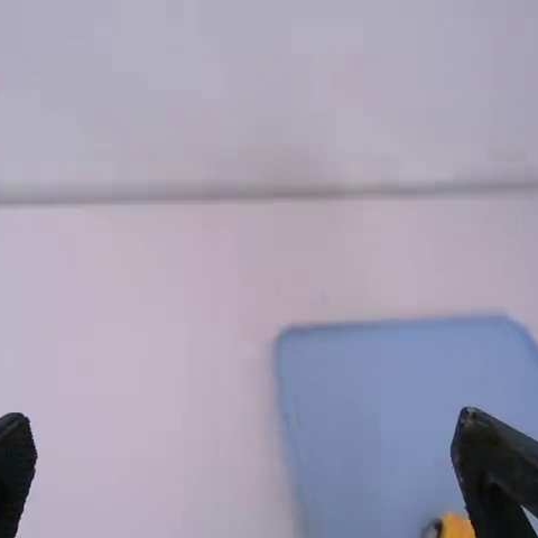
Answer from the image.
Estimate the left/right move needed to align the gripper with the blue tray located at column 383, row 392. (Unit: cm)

13.0 right

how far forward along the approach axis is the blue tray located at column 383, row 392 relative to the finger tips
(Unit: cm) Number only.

24.2

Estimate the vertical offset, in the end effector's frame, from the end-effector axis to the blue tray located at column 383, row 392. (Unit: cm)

19.8 down

